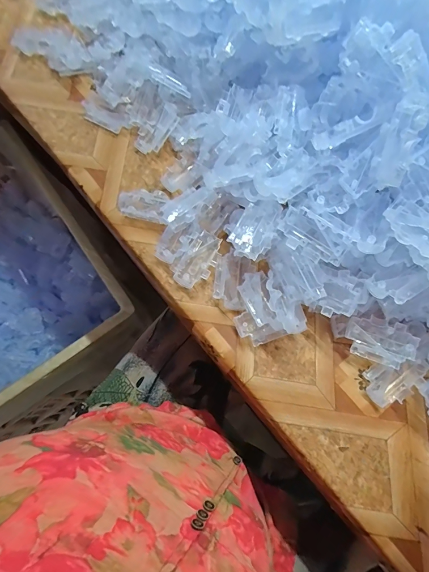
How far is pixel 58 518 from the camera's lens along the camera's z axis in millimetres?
206

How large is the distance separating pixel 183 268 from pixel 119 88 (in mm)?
251

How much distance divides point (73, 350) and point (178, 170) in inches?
16.64

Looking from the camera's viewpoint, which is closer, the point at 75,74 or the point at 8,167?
the point at 75,74

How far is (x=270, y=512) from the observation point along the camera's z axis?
39.3 centimetres

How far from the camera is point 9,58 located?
481mm

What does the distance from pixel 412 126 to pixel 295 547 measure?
486 mm

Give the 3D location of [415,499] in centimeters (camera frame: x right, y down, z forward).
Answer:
(19.3, 20.5, 27.8)

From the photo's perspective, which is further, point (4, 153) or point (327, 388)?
point (4, 153)

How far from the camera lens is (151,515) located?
0.768ft

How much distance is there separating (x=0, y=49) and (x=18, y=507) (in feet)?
1.880

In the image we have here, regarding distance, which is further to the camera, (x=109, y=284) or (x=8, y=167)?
(x=8, y=167)

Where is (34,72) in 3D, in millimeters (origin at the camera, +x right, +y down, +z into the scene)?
(-244, -289, 478)

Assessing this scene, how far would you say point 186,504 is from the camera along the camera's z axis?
265 millimetres

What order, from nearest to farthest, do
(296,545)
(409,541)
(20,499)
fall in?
(20,499), (409,541), (296,545)

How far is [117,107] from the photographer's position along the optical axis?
442 millimetres

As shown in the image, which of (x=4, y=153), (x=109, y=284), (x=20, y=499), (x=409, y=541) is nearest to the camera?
(x=20, y=499)

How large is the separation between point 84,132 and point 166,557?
18.76 inches

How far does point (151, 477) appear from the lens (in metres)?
0.266

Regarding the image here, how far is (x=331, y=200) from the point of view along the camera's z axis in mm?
319

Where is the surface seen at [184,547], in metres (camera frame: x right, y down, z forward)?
(-0.022, 0.198, 0.227)

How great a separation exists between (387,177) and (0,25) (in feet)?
1.900

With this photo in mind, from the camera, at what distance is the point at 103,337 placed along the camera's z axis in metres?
0.677
